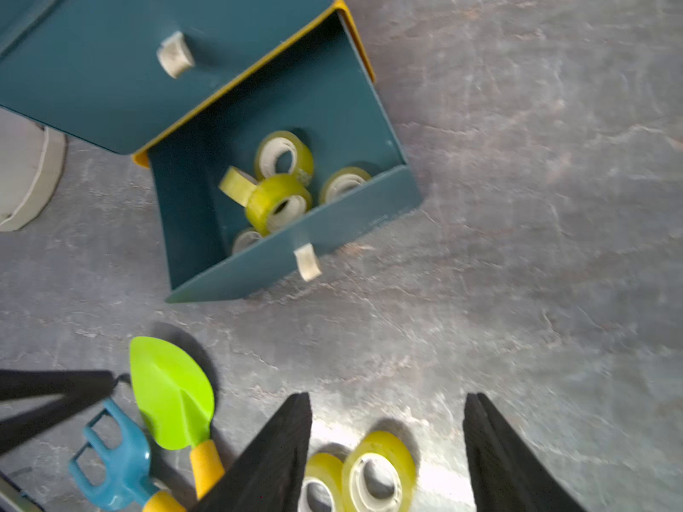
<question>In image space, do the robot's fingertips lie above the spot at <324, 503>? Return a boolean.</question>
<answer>True.</answer>
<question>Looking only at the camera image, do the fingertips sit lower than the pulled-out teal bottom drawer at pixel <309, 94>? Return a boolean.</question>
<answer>True.</answer>
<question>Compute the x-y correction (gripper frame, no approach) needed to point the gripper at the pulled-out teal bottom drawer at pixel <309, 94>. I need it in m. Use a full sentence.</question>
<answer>The in-plane displacement from the gripper axis to the pulled-out teal bottom drawer at pixel <309, 94> amounts to 0.071 m to the left and 0.088 m up.</answer>
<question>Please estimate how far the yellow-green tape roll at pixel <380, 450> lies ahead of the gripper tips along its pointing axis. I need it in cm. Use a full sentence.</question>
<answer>The forward distance from the fingertips along the tool axis to the yellow-green tape roll at pixel <380, 450> is 4.8 cm.</answer>
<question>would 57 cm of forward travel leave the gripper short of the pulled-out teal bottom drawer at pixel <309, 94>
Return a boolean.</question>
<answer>False</answer>
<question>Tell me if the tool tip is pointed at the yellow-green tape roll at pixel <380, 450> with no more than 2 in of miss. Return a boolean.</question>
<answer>False</answer>
